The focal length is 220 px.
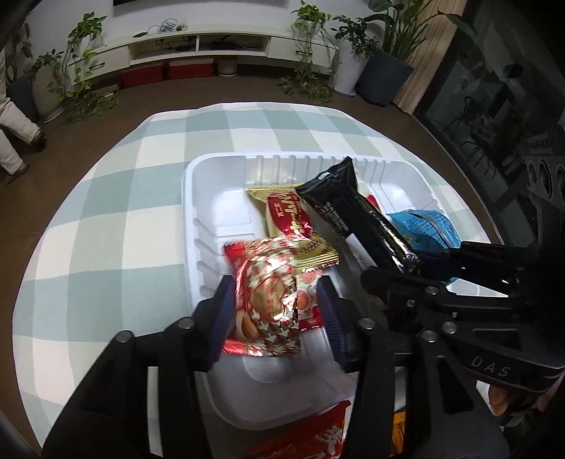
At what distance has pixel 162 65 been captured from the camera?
114.0 cm

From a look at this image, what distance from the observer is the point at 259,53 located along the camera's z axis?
4.016ft

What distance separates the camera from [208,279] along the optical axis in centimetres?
13.0

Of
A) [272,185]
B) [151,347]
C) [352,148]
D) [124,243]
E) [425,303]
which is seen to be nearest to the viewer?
[151,347]

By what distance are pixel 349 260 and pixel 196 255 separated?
122 millimetres

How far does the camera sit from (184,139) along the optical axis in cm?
22.7

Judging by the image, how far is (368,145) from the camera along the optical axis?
12.07 inches

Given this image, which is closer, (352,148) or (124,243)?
(124,243)

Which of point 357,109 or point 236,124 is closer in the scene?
point 236,124

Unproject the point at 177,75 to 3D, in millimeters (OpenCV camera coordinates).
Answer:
(-759, -1161, 1253)

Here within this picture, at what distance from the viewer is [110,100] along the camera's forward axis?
1038mm

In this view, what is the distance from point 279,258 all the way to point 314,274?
3.2 cm

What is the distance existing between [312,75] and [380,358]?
1796 mm

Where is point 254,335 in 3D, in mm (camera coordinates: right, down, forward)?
(-13, 68, 125)

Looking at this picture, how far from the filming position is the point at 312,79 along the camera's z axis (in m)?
1.402

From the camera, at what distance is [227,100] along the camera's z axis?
1.182 metres

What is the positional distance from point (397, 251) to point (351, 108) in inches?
68.64

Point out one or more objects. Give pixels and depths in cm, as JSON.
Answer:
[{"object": "white tray", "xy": [198, 184], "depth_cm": 17.2}, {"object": "red-and-silver snack pack", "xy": [268, 300], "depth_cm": 12.7}]
